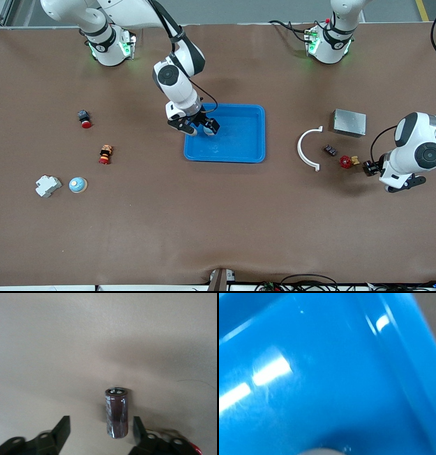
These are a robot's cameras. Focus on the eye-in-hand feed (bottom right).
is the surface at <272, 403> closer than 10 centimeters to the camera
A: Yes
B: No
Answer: B
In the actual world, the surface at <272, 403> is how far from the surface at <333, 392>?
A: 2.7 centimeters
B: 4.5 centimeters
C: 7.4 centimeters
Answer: B
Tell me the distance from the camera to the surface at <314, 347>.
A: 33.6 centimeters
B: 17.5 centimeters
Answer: B
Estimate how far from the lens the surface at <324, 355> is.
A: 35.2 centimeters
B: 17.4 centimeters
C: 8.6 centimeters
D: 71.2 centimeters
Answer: B
